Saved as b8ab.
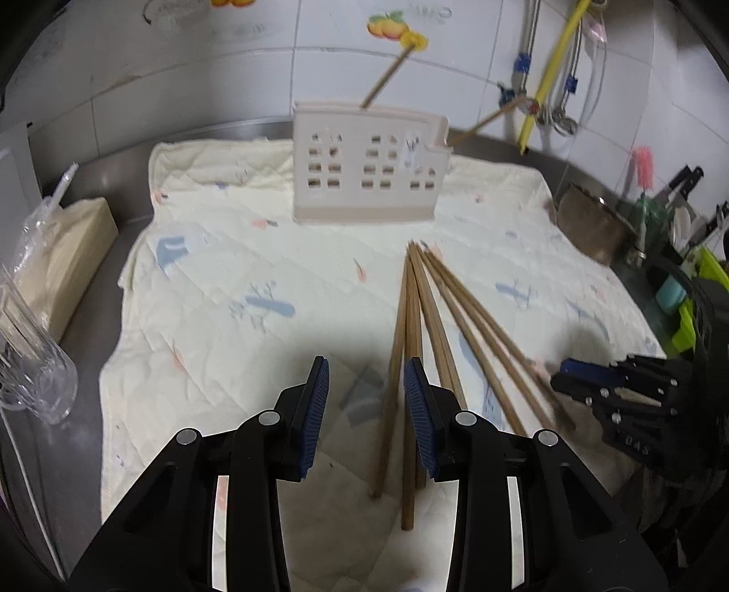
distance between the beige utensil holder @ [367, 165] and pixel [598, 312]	35.0 centimeters
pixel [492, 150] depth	44.6 centimeters
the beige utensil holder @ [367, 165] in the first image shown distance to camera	29.3 centimeters
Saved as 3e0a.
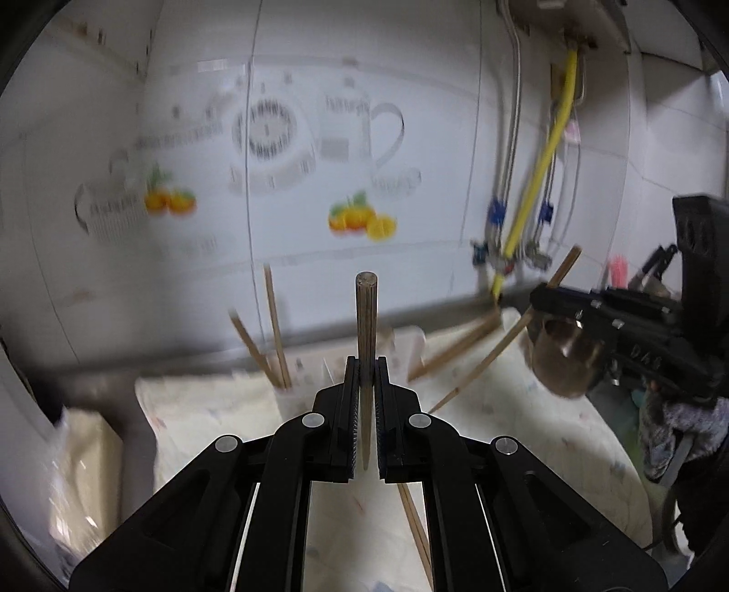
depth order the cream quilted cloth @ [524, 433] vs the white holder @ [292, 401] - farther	the cream quilted cloth
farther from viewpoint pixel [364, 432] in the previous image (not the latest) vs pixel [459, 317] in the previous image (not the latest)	pixel [459, 317] in the previous image (not the latest)
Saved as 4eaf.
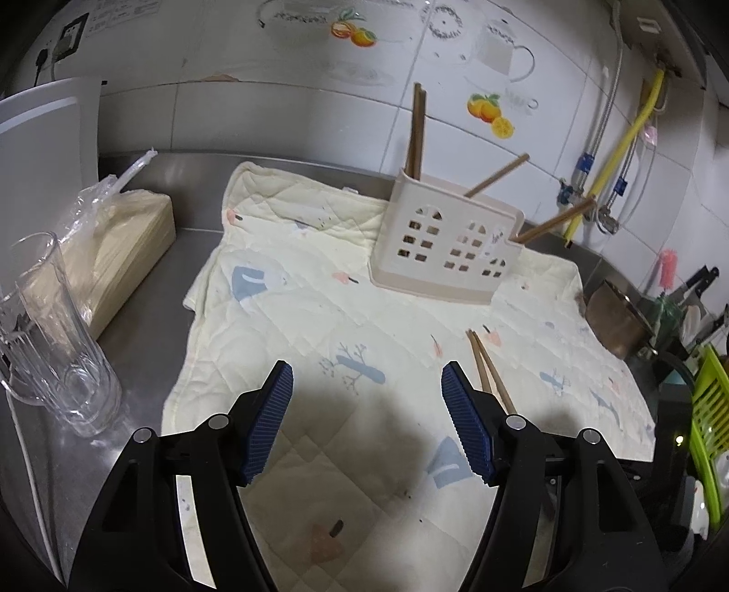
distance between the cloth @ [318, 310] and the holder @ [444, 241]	16.5 centimeters
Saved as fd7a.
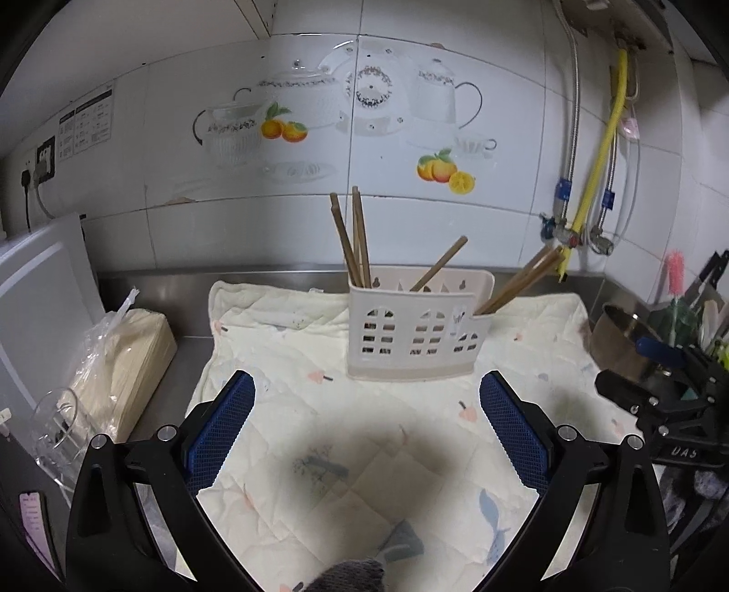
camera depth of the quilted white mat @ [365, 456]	26.9 centimeters
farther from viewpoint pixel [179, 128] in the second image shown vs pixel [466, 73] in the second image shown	pixel [466, 73] in the second image shown
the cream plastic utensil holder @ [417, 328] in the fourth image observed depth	33.2 centimeters
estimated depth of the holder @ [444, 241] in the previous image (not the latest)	32.0 centimeters
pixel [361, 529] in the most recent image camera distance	19.3 centimeters
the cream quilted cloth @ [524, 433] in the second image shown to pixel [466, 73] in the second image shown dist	57.2 centimeters
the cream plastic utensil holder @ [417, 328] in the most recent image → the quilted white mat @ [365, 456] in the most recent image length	16.1 centimeters
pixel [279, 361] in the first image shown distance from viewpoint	19.8 centimeters
